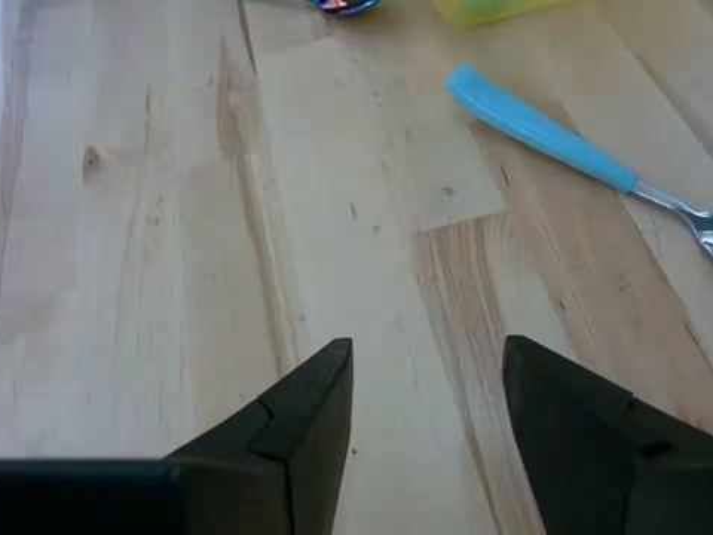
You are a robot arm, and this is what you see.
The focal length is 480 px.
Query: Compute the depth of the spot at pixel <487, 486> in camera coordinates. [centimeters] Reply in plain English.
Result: The spot at pixel <487, 486> lies at roughly 14.4 cm from the camera.
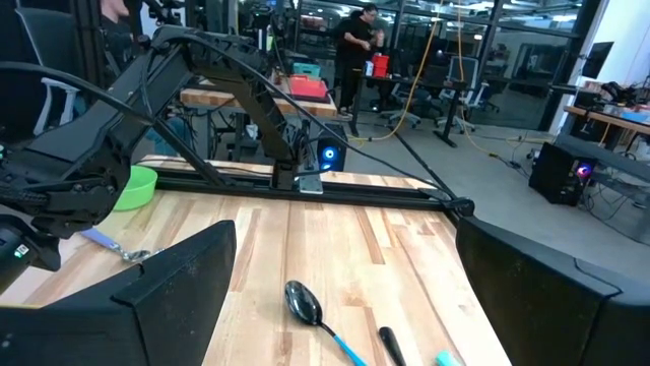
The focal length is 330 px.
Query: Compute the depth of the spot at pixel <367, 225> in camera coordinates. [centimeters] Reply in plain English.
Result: The spot at pixel <367, 225> lies at roughly 65.7 cm from the camera.
